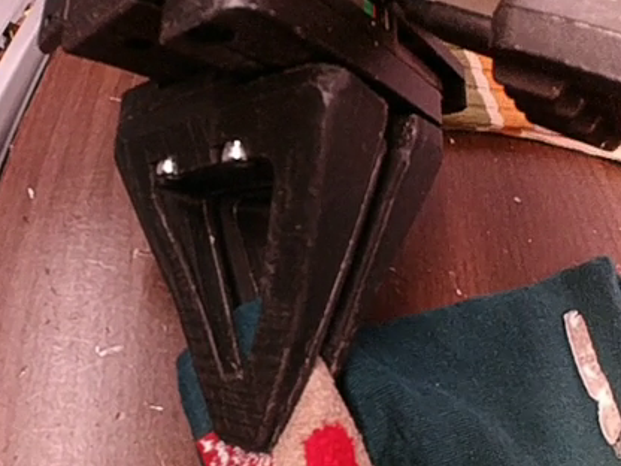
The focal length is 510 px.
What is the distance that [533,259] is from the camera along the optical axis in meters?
0.173

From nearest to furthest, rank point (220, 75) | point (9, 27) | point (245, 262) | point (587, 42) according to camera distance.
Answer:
point (587, 42), point (220, 75), point (245, 262), point (9, 27)

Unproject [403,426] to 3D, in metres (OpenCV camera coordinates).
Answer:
(0.025, 0.050, 0.126)

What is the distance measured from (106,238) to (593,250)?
179 millimetres

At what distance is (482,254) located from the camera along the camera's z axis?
6.69 inches

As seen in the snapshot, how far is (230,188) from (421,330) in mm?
71

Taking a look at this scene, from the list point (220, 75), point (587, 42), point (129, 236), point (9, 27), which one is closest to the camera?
point (587, 42)

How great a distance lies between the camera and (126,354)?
0.432 feet

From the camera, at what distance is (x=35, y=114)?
0.173 meters

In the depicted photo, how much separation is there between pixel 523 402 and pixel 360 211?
86mm

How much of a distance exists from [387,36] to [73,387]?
11.8 centimetres

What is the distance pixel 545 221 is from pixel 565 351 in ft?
0.186

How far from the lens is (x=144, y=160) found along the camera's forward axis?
0.360 feet

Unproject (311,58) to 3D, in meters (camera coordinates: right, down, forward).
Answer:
(0.000, -0.029, 0.083)

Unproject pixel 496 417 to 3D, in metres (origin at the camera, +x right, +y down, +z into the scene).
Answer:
(0.054, 0.052, 0.133)

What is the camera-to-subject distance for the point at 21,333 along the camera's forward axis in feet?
0.422

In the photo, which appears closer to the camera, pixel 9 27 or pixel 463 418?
pixel 463 418

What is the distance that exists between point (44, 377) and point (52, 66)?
13.4 centimetres

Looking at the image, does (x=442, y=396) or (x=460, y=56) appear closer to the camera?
(x=442, y=396)

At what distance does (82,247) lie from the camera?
0.483 ft

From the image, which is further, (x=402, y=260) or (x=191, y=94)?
(x=402, y=260)

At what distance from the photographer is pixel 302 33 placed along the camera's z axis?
7.6 cm

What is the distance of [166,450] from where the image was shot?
0.120 meters
